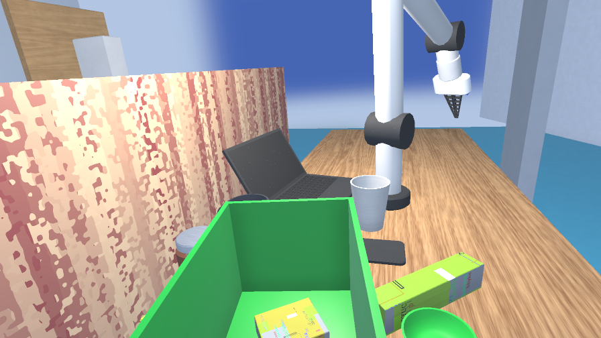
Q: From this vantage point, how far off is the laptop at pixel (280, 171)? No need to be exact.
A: About 962 millimeters from the camera.
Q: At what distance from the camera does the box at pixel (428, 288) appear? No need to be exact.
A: I'd estimate 448 millimeters.
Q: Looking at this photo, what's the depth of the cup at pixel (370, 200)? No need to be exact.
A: Maybe 664 millimeters.
